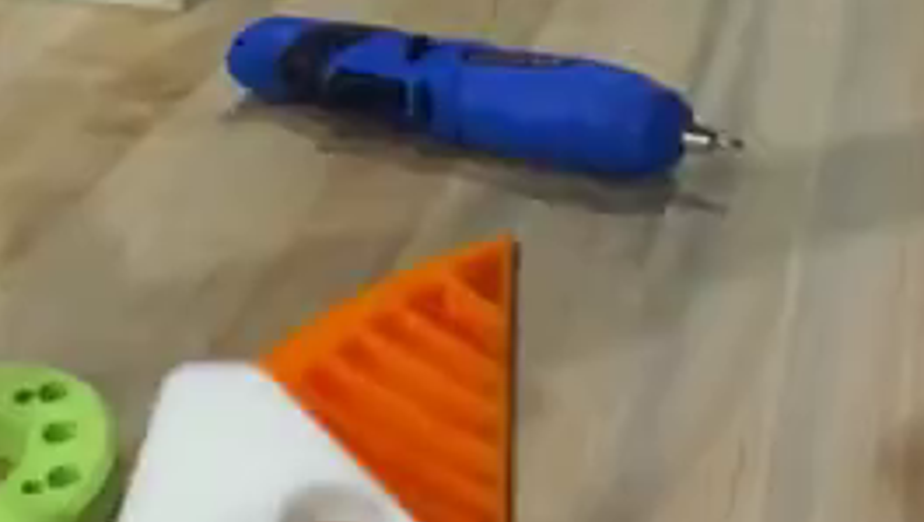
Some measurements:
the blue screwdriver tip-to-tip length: 8.8 inches
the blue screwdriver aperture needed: 1.7 inches
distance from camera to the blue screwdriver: 19.9 inches
